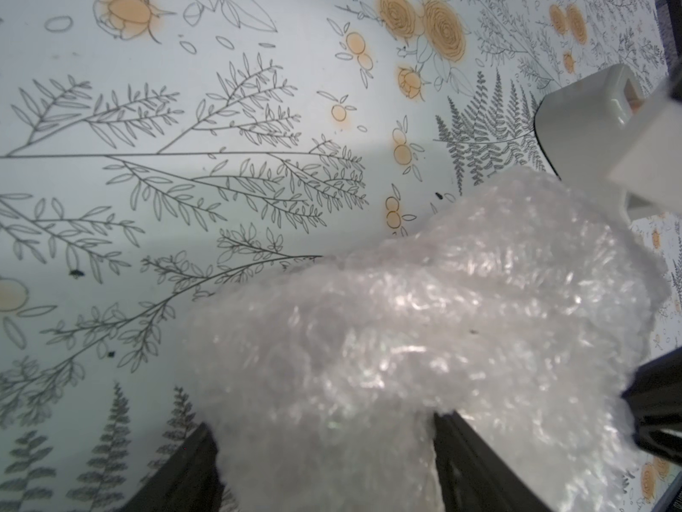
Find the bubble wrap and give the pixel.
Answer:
[425, 332]

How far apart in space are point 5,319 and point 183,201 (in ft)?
0.193

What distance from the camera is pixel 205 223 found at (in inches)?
4.25

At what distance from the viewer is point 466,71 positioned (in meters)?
0.200

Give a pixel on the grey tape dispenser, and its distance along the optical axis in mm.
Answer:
[579, 124], 219 mm

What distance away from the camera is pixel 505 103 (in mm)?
220

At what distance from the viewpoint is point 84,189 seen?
90mm

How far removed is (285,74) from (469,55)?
0.144m

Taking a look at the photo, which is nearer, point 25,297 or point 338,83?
point 25,297

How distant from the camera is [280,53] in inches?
5.15

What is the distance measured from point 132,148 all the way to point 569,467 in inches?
7.27

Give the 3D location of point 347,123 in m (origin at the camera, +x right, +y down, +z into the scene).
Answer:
(0.003, -0.063, 0.146)

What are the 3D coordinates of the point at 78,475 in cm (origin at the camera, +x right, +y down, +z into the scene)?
(-7.9, 6.2, 8.3)

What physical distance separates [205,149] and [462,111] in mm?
165

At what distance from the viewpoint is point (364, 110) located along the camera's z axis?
0.499 ft

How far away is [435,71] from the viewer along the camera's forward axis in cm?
18.4

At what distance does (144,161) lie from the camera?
3.93 inches

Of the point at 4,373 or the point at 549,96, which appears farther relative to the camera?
the point at 549,96
